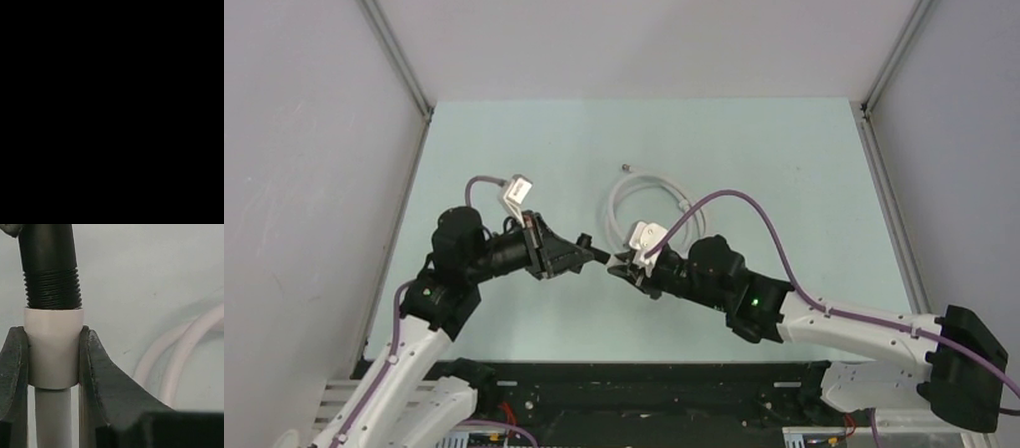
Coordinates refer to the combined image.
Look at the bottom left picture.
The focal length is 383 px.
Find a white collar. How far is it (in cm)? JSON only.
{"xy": [54, 352], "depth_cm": 13.2}
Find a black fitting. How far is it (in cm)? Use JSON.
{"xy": [50, 267], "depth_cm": 12.9}
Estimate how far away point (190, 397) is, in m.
0.372
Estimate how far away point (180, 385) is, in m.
0.376
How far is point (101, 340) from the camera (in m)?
0.386
